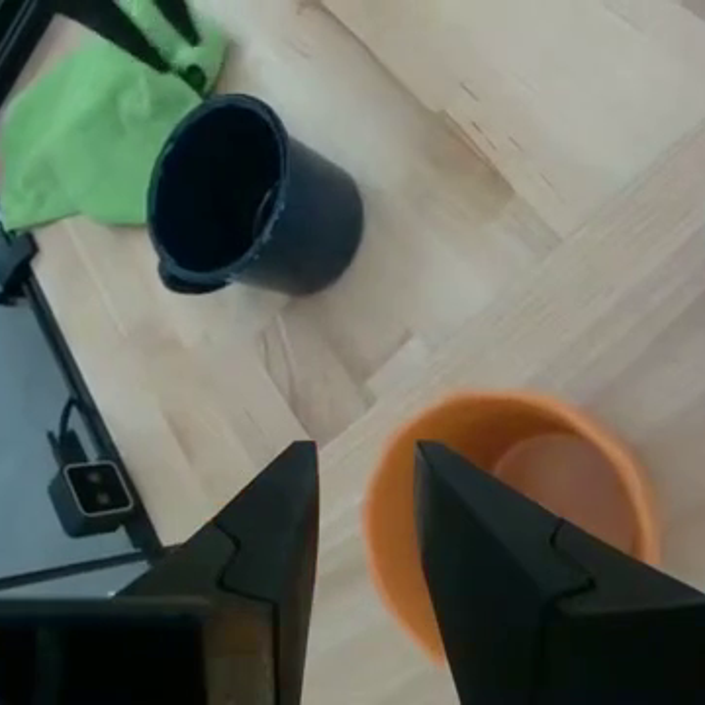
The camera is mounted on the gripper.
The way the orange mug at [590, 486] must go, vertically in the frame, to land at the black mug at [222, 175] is up.
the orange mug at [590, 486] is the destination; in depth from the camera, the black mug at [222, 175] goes closer
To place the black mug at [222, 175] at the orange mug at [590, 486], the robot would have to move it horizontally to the right in the image.
